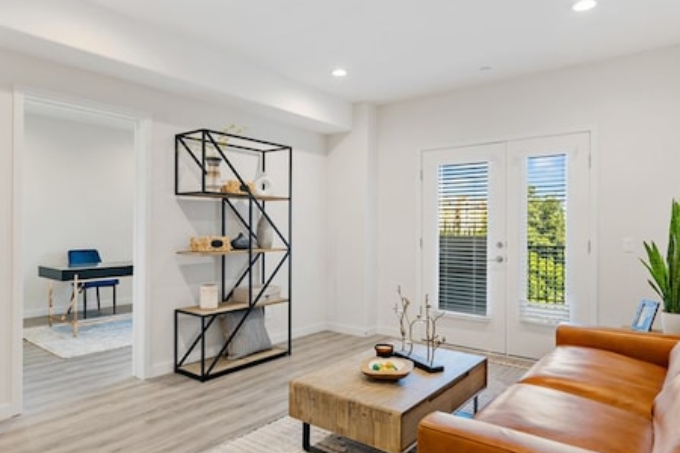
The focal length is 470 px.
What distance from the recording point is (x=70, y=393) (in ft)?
11.4

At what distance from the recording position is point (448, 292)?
5.09 metres

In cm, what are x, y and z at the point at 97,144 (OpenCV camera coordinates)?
(-359, -122, 685)

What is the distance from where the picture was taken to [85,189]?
22.1 ft

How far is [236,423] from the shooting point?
9.81ft

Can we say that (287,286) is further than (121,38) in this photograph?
Yes

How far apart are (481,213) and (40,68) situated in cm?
401

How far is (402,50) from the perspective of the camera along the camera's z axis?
3.94 m

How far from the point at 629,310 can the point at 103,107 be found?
459 cm

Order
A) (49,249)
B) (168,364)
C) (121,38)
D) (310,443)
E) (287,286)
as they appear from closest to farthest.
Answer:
(310,443) < (121,38) < (168,364) < (287,286) < (49,249)

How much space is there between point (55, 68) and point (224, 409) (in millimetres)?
2681

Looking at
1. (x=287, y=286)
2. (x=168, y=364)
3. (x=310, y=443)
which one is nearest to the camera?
(x=310, y=443)

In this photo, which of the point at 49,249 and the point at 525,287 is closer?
the point at 525,287

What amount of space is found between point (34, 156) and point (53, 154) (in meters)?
0.24

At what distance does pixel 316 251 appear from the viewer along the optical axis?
5615 millimetres

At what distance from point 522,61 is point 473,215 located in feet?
5.06

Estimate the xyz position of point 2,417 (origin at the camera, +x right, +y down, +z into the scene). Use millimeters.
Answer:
(-2196, 1242, 2985)

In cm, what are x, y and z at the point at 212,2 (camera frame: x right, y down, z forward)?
(-85, -149, 309)

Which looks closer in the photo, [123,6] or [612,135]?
[123,6]

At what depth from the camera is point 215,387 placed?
3657 mm

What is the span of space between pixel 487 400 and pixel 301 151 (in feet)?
10.8

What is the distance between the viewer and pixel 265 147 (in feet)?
16.2

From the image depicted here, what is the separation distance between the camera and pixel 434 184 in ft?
17.0
